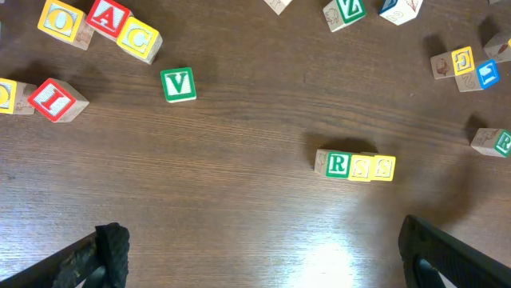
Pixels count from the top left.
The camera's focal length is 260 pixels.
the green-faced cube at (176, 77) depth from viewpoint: 0.26 metres.
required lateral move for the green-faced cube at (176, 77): Left.
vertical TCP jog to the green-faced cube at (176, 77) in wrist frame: Up by 0.02 metres.
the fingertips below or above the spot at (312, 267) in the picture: Above.
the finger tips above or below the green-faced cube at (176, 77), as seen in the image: Below.
